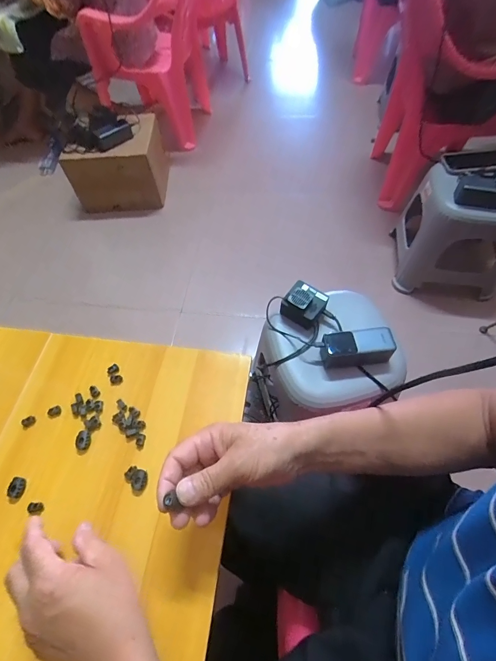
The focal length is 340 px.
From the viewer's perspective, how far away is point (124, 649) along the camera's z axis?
0.271m

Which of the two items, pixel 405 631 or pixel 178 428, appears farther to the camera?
pixel 178 428

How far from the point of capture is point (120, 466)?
41.3cm

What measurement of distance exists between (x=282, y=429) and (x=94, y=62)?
57.95 inches

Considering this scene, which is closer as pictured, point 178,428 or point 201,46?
point 178,428

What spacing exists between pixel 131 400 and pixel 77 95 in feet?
4.276

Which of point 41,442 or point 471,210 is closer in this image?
point 41,442

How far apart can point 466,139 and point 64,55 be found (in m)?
1.551

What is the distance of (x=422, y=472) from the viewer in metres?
0.357

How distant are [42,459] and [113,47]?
138.2 centimetres

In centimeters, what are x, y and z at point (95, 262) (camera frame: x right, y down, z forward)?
(-58.8, -25.9, 132.8)

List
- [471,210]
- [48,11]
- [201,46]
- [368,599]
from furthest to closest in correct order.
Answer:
[201,46]
[48,11]
[471,210]
[368,599]

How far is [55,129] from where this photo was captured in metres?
1.695

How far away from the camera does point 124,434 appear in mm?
427

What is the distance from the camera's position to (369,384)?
2.172 ft

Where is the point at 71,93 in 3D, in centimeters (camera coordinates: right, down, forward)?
(-65.3, -87.4, 127.5)

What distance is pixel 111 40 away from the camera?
116.8cm

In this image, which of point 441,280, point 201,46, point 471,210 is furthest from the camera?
point 201,46

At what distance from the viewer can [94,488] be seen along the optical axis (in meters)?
0.405

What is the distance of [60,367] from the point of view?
475mm

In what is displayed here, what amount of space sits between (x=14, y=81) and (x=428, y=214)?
5.980ft

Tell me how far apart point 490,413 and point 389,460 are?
0.108 m

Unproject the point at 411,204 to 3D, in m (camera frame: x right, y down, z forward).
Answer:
(0.515, -0.397, 1.089)
